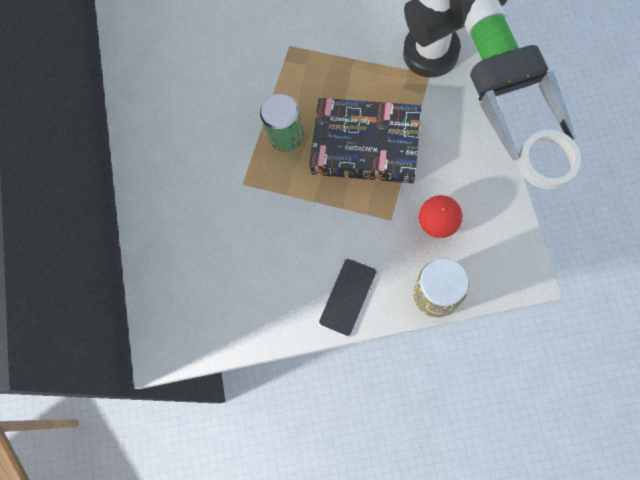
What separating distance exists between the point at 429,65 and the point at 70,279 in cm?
79.1

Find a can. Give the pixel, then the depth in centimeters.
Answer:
[282, 122], 109.6 centimeters

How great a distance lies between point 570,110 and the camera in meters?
2.065

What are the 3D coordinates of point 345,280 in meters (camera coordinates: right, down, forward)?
(0.048, 0.076, 1.108)

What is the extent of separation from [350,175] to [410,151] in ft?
0.412

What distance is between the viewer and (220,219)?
3.841 ft

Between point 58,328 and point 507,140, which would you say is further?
point 507,140

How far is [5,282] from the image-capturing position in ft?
2.589

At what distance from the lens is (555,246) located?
76.19 inches

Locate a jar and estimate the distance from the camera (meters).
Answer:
[441, 287], 0.974 meters

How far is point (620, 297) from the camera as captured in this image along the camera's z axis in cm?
187.3

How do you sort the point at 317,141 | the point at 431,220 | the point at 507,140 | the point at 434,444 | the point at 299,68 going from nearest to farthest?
the point at 507,140 < the point at 431,220 < the point at 317,141 < the point at 299,68 < the point at 434,444

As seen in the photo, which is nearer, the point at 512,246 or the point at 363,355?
the point at 512,246

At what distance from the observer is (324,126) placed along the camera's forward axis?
115.1 centimetres

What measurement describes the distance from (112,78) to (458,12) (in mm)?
740

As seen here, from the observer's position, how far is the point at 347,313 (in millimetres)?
1090

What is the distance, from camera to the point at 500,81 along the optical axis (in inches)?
39.01

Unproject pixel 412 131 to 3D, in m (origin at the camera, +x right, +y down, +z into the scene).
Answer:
(0.178, -0.209, 1.133)

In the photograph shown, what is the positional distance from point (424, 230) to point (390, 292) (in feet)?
0.434
